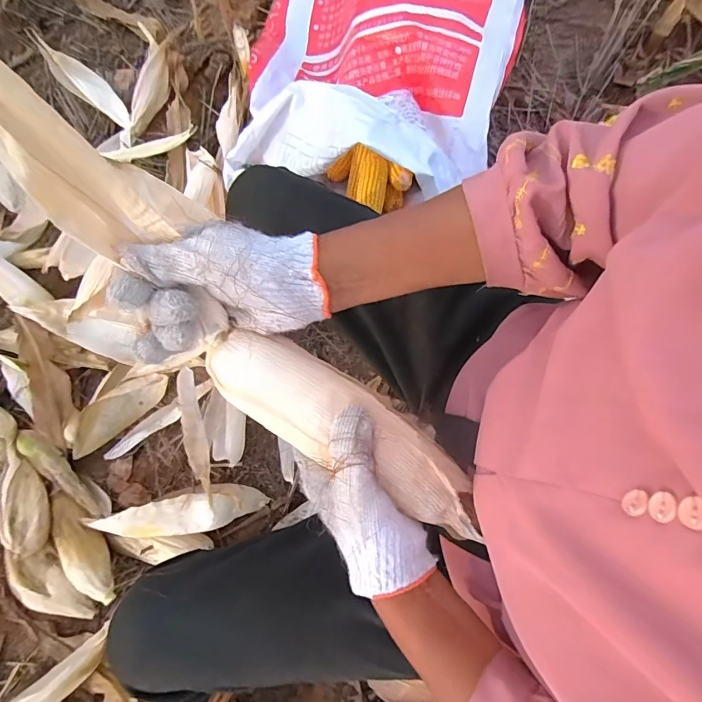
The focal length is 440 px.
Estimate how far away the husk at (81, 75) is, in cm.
91.5
